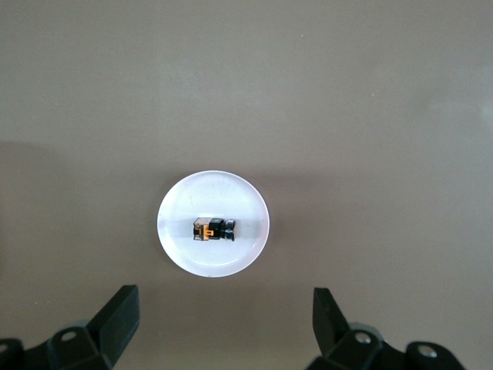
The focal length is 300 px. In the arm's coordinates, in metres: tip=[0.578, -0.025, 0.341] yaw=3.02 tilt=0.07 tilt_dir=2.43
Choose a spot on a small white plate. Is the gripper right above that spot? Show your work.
Small white plate: pixel (219, 194)
Spot straight below the gripper: (228, 190)
Error right in the image ~ -0.013 m
Error up in the image ~ -0.006 m
Image right, in the arm's axes = (cos(yaw), sin(yaw)) = (cos(3.02), sin(3.02)) = (-0.993, 0.121)
Image up, in the arm's axes = (-sin(yaw), cos(yaw)) = (-0.121, -0.993)
Move = error right * image right + error up * image up = -0.013 * (-0.993, 0.121) + (-0.006) * (-0.121, -0.993) = (0.014, 0.004) m
Goal = tip + move = (0.578, -0.025) + (0.014, 0.004) = (0.592, -0.021) m
Distance to move = sqrt(0.014**2 + 0.004**2) = 0.015 m
Lined up (within 0.02 m)? 0.015 < 0.02, so yes
